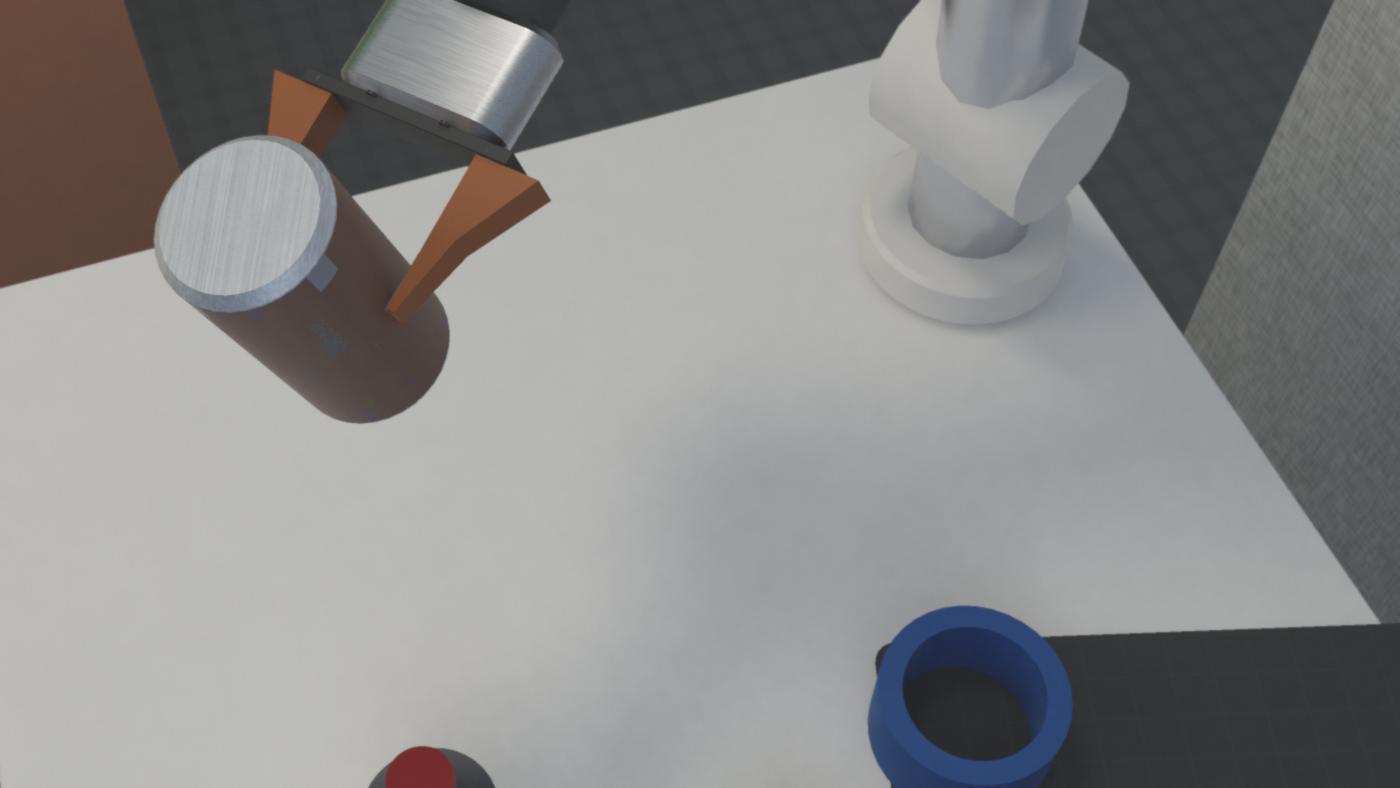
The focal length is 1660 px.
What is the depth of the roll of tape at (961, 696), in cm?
86.8
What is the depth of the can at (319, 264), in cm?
58.7
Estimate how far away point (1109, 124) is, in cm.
99.1
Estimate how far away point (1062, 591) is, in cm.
95.7
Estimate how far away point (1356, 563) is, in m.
1.58
